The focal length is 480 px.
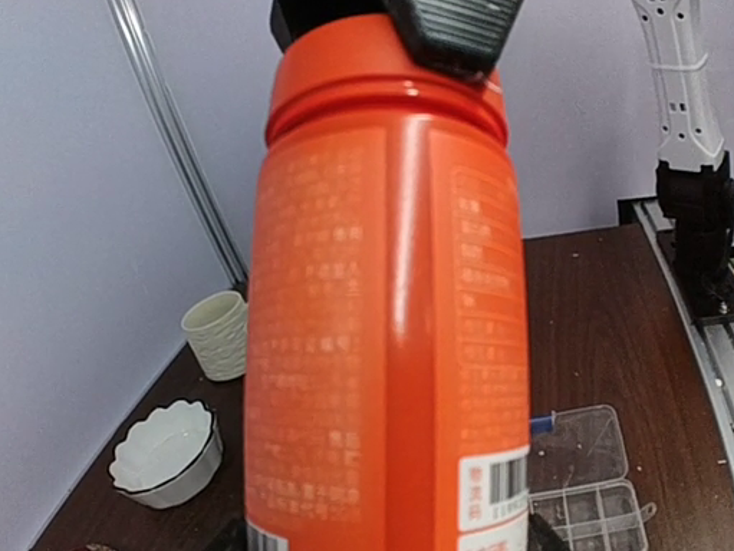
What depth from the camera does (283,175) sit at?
0.079 meters

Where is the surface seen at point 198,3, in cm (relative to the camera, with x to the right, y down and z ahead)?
(-28.4, -45.9, 69.6)

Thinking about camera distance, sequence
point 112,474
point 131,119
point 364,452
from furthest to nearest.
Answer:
point 131,119 → point 112,474 → point 364,452

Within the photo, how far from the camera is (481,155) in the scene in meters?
0.078

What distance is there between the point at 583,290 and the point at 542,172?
9.41 inches

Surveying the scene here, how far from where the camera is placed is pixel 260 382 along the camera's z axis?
76mm

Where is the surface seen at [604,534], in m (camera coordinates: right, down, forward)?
(0.164, 0.178, 0.274)

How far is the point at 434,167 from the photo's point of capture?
0.239 ft

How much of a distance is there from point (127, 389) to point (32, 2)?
628 millimetres

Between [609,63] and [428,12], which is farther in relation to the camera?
[609,63]

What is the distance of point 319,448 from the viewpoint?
0.215ft

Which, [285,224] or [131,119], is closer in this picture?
[285,224]

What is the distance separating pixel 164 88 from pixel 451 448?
0.900 m

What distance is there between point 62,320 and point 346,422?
660 mm

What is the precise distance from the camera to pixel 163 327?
752 mm

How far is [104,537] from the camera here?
41.9cm

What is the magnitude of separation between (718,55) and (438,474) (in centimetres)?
74.4

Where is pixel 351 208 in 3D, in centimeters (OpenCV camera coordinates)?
(-0.2, -1.0, 7.1)

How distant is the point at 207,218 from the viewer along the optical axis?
0.887 metres

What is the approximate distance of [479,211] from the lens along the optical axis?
0.075 metres

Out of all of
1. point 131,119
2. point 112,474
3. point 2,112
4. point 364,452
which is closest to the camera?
point 364,452

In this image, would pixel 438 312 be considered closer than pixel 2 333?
Yes

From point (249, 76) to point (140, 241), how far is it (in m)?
0.324
